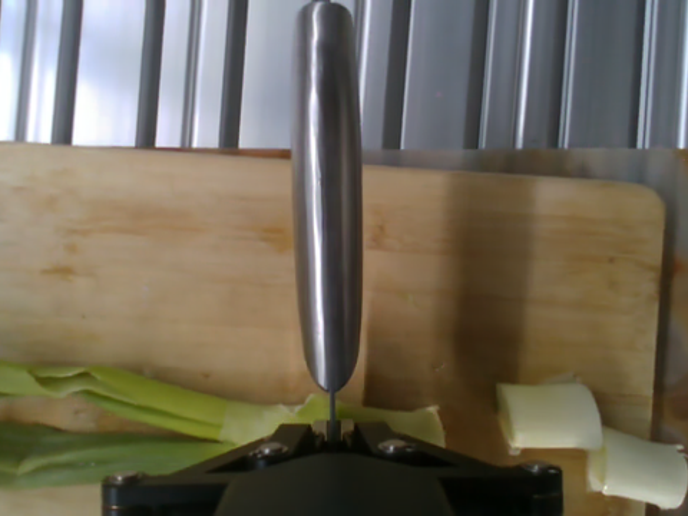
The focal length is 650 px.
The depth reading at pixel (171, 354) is 29.7 centimeters.
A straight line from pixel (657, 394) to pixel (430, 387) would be 11.6 centimeters long.
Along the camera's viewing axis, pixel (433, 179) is 30.0 centimeters out.
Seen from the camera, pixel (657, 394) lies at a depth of 32.1 centimeters.
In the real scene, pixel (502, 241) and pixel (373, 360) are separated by 8.2 centimeters, point to point.
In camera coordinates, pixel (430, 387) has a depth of 30.1 centimeters.
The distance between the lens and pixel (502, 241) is 30.1 centimeters.
